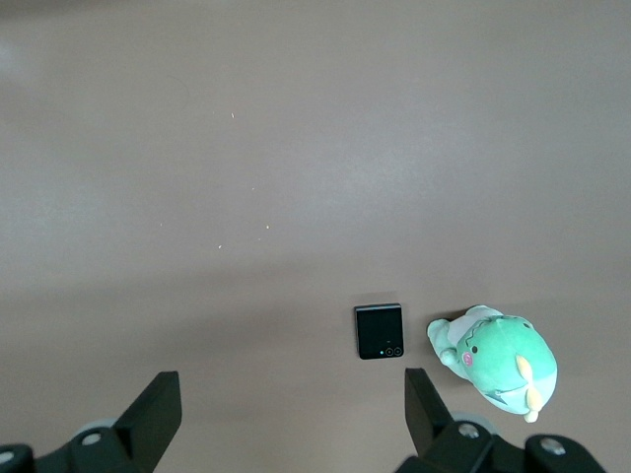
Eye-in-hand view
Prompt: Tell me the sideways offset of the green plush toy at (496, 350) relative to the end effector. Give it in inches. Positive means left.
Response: -8.5

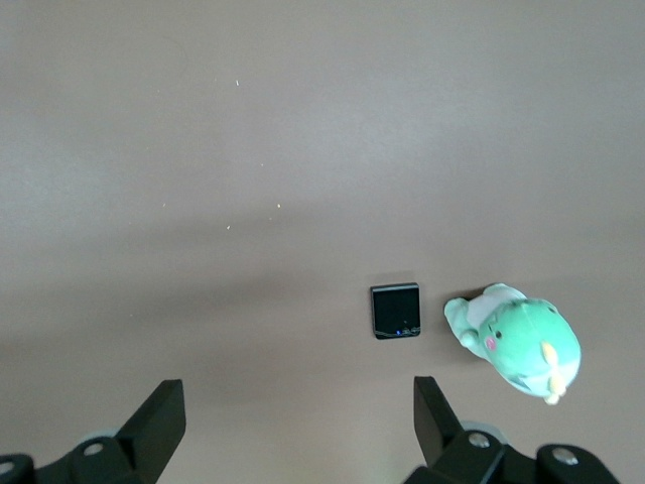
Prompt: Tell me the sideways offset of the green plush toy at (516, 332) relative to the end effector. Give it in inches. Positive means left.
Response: -9.0

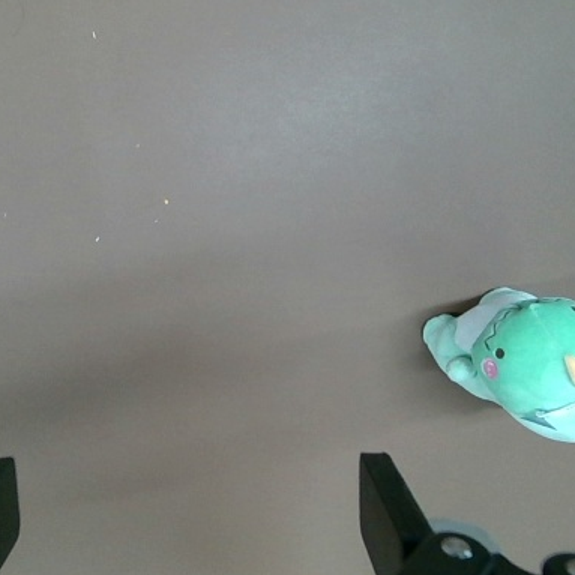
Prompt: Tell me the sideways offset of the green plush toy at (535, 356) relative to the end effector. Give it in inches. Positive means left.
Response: -9.5

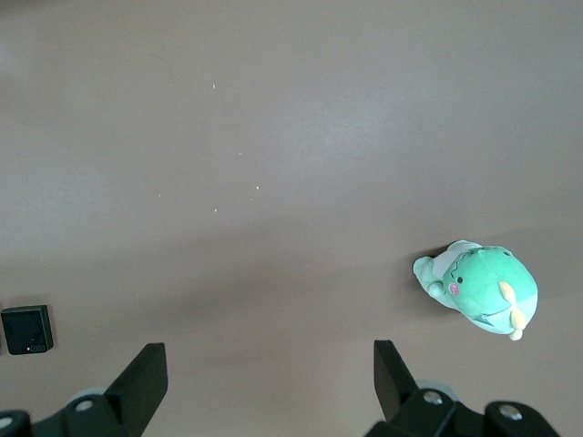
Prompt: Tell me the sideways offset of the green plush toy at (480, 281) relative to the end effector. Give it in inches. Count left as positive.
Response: -9.5

